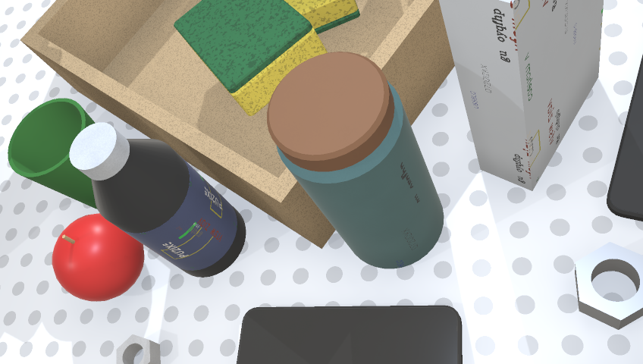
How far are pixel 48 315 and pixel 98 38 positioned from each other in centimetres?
24.2

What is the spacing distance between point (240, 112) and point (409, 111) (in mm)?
141

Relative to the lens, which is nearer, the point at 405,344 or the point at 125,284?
the point at 405,344

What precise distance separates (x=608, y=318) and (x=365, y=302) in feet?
0.466

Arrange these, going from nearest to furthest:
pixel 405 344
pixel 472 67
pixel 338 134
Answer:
pixel 338 134
pixel 472 67
pixel 405 344

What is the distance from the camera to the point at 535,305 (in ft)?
1.241

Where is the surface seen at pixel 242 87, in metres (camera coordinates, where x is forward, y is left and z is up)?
(0.438, 0.054, 0.064)

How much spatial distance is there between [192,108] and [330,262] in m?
0.188

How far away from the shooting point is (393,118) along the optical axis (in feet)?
1.003

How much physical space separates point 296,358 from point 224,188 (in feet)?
0.486

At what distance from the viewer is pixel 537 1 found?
0.285 metres

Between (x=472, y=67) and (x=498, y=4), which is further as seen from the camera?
(x=472, y=67)

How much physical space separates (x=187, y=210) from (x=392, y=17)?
23.0cm

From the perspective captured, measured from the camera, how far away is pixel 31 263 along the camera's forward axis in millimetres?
518

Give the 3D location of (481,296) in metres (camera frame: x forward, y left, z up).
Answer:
(0.391, -0.096, -0.069)

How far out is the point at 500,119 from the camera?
0.352m

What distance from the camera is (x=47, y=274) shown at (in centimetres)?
50.8

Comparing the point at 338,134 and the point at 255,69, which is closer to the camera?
the point at 338,134

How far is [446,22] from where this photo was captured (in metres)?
0.302

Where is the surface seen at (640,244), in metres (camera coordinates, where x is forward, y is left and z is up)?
(0.375, -0.185, -0.036)

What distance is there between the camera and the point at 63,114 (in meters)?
0.489

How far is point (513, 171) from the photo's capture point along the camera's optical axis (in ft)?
1.315

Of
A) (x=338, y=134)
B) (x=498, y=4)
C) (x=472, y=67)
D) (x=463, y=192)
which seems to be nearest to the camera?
(x=498, y=4)
